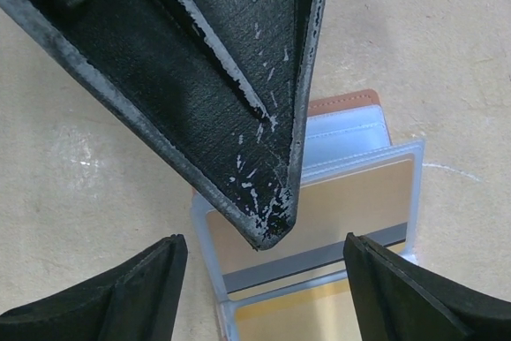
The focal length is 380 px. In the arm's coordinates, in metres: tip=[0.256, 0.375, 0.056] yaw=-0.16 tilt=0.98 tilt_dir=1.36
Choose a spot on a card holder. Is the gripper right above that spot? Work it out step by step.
Card holder: at (286, 310)
Spot straight below the gripper: (264, 254)
Gap right in the image ≈ 0.012 m
Gap up in the image ≈ -0.025 m
Image right, in the arm's axes = (cos(yaw), sin(yaw)) = (cos(-0.16), sin(-0.16)) = (0.987, -0.159)
Image up, in the arm's axes = (-sin(yaw), cos(yaw)) = (0.159, 0.987)
Move = gap right × image right + gap up × image up = 0.012 × (0.987, -0.159) + (-0.025) × (0.159, 0.987) = (0.008, -0.027) m
Goal = tip + move = (0.256, 0.375) + (0.008, -0.027) = (0.264, 0.348) m
Length of the move = √(0.008² + (-0.027)²) = 0.028 m
Lined up (within 0.02 m)? 0.028 ≥ 0.02, so no
